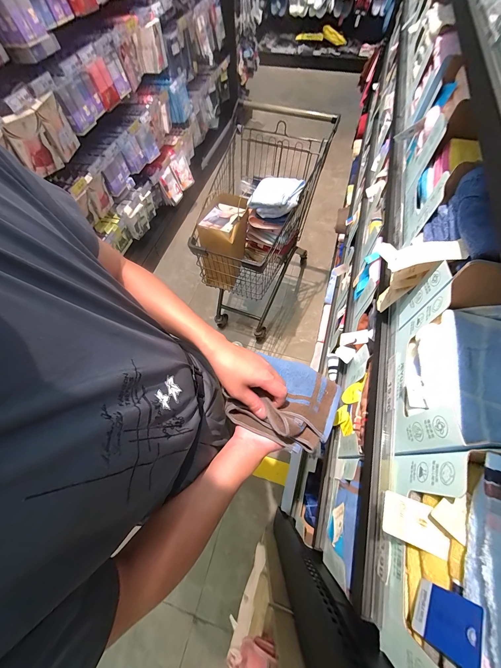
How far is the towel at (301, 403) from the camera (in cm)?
47.0
